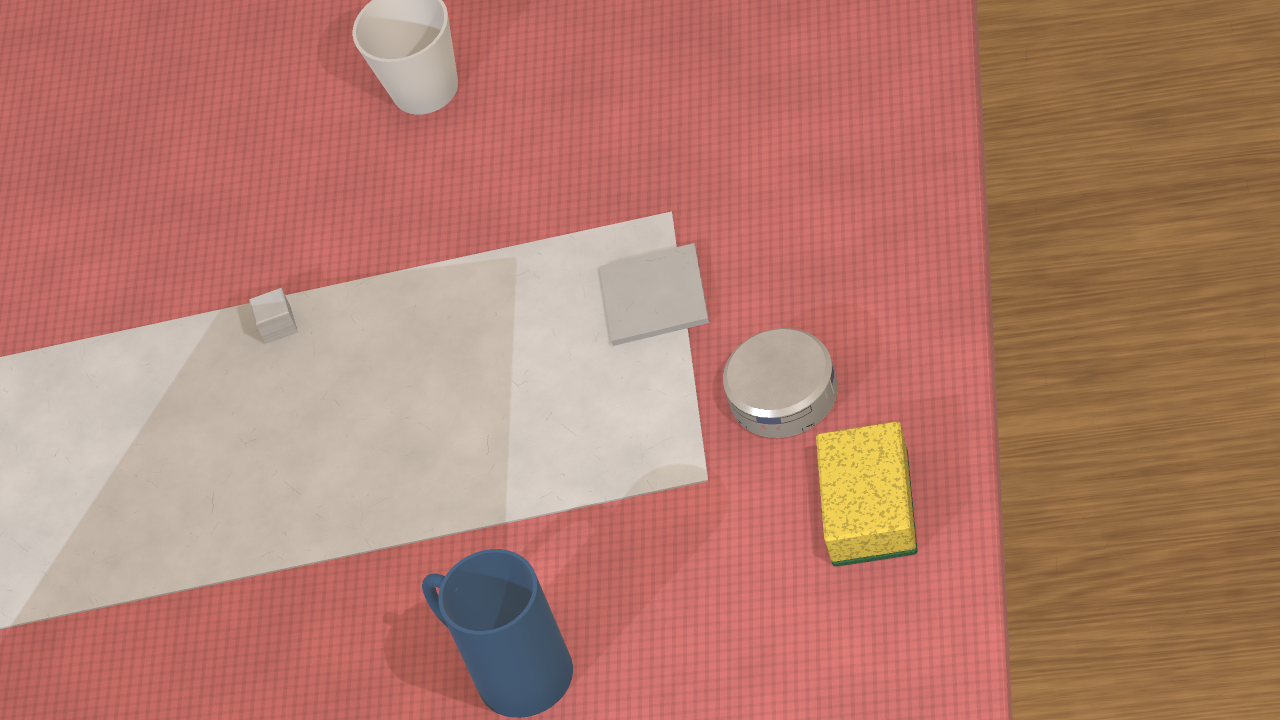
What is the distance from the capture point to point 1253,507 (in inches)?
142.20

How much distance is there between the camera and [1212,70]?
3932mm

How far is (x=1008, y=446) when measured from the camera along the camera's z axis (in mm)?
3712

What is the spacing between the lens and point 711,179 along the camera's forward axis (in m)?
3.191

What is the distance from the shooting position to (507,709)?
2911 millimetres

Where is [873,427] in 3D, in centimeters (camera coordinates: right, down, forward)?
(17.6, 5.1, 296.1)

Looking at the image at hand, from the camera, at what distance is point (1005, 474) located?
12.117 ft

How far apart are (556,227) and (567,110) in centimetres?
12.4

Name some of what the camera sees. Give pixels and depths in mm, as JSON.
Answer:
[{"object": "mug", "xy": [503, 631], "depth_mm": 2829}, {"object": "cup", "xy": [409, 51], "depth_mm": 3321}]

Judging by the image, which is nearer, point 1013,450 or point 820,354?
point 820,354

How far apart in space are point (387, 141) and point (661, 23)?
0.250 m

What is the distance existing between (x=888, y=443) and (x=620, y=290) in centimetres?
29.6

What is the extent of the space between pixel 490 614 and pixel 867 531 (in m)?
0.287

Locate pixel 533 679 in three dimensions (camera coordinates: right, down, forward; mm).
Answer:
(-78, 234, 2884)

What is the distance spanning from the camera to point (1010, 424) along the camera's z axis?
372.6 cm

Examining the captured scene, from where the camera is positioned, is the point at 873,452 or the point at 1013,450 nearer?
the point at 873,452

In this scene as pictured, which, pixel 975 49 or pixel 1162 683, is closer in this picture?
pixel 975 49

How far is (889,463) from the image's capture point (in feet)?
9.638
